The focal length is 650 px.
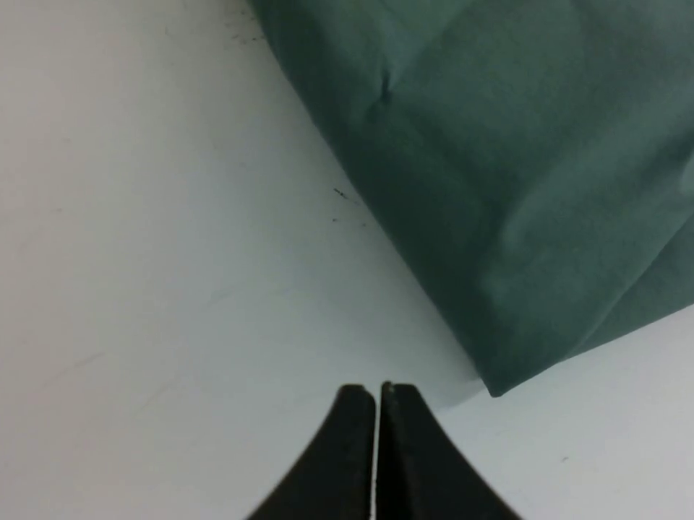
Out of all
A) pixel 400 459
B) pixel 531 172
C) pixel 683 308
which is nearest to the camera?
pixel 400 459

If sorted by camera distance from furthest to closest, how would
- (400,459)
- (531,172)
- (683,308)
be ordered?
1. (683,308)
2. (531,172)
3. (400,459)

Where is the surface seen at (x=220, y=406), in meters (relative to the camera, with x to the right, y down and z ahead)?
(-0.060, 0.071, 0.314)

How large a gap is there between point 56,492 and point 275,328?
0.125m

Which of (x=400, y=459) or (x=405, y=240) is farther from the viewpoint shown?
(x=405, y=240)

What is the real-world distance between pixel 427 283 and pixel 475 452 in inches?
4.03

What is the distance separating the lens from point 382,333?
32.3cm

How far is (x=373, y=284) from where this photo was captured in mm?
320

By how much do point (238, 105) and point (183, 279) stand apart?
0.279ft

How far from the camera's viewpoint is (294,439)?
1.052 feet

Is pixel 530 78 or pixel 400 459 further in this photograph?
pixel 530 78

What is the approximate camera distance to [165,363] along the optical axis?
1.014 ft

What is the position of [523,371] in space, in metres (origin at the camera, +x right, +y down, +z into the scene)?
(0.079, 0.050, 0.290)

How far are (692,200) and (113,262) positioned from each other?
0.267 m

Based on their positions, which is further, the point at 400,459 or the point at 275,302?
the point at 275,302

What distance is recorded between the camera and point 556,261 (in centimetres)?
28.0

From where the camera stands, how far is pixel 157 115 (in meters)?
0.301

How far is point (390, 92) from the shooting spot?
0.868 feet

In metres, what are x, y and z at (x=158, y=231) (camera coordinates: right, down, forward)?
(-0.087, -0.013, 0.304)

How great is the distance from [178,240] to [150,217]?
1.6 cm

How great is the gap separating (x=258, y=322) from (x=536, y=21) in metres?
0.183

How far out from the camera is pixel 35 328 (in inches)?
11.80

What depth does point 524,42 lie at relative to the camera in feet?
0.900
